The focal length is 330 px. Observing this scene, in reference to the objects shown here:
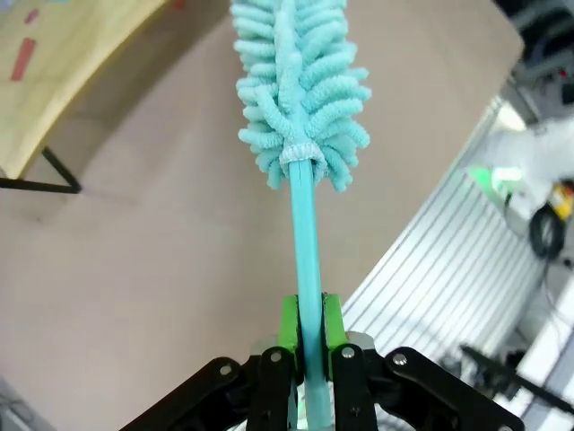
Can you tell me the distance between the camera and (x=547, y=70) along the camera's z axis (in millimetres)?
1259

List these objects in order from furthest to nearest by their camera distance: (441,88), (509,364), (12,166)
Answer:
(509,364) > (441,88) > (12,166)

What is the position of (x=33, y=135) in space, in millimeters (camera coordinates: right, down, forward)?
(-250, -84, 238)

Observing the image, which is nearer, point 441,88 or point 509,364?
point 441,88

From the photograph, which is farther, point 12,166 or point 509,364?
point 509,364

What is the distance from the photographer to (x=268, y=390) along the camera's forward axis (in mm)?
88

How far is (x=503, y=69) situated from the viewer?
0.495 meters

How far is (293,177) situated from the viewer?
13.0 cm

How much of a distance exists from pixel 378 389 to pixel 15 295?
1.820 feet

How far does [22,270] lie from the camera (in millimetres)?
381

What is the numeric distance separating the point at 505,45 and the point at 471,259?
476mm

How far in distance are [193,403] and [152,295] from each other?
37.2 cm

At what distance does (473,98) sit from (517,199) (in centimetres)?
30.0

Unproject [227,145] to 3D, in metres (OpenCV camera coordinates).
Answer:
(-0.085, -0.101, 0.426)

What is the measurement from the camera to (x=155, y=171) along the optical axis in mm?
412

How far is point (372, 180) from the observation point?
18.04 inches

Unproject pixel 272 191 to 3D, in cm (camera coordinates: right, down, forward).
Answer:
(-2.5, -4.0, 43.7)

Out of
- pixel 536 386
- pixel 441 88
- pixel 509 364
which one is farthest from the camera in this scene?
pixel 509 364

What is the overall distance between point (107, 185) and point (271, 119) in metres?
0.374

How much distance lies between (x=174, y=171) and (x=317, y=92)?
1.109 feet

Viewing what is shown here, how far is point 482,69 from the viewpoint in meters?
0.486

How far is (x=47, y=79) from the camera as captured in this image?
0.237 meters

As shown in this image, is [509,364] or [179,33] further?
[509,364]
